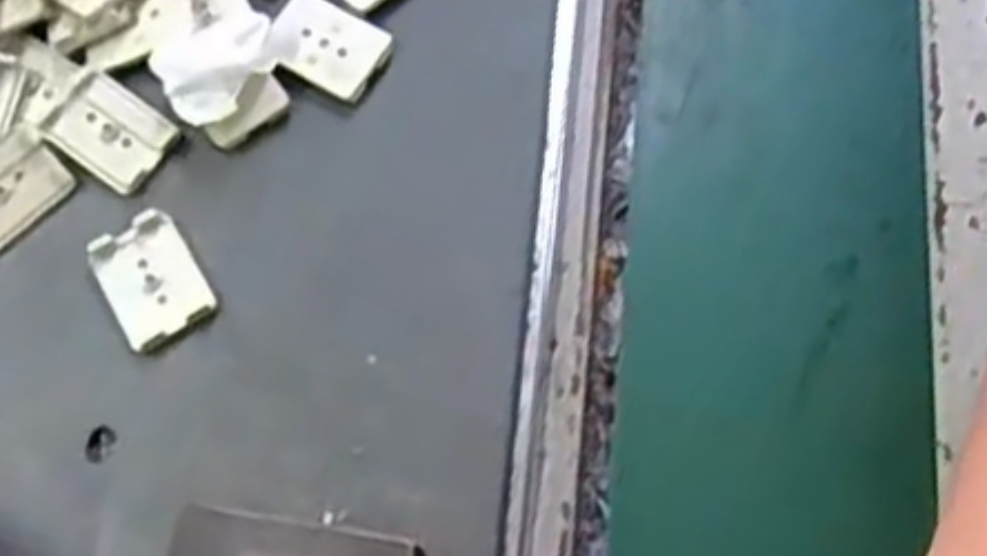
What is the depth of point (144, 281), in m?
0.434
